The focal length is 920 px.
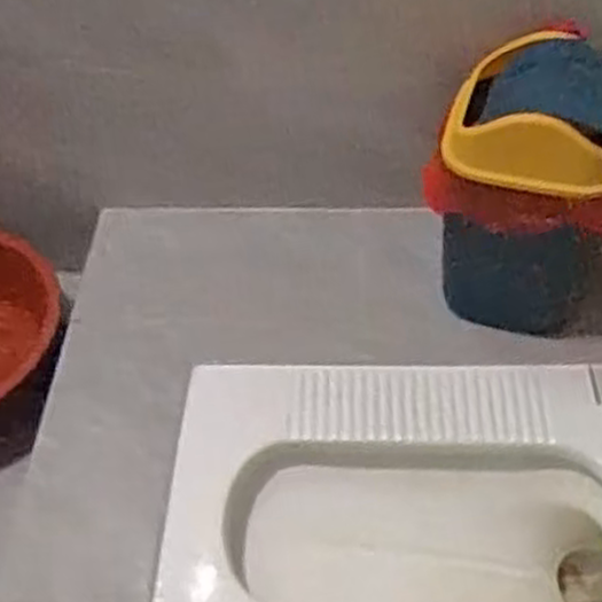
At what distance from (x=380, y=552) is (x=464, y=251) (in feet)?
1.32

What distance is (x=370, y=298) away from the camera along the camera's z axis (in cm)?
129.6

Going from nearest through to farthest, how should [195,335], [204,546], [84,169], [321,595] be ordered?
[204,546] → [321,595] → [195,335] → [84,169]

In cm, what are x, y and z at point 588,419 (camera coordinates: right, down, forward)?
(35.3, 14.4, 113.7)

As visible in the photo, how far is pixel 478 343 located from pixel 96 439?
52.1 centimetres

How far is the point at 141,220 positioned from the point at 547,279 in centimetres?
58.7

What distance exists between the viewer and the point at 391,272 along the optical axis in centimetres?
128.4

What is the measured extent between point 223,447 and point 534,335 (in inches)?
17.62

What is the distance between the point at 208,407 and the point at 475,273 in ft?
1.31

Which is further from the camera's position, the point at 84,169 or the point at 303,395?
the point at 84,169

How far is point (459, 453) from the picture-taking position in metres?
1.15

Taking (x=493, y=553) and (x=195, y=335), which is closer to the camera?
(x=493, y=553)

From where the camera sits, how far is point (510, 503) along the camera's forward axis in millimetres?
1123

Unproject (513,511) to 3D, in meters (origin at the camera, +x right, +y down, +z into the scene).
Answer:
(0.255, 0.254, 1.121)

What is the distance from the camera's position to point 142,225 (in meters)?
1.36

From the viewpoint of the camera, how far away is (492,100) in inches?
46.84

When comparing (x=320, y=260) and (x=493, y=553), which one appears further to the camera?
(x=320, y=260)

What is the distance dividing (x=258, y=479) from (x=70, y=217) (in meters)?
0.60

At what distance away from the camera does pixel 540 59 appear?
114.8 cm

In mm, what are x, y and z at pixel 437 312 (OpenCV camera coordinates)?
(187, 15, 1270)

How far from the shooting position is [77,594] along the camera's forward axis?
3.394 feet

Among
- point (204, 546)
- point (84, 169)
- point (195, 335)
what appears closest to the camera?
point (204, 546)

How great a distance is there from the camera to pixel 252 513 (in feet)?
3.75
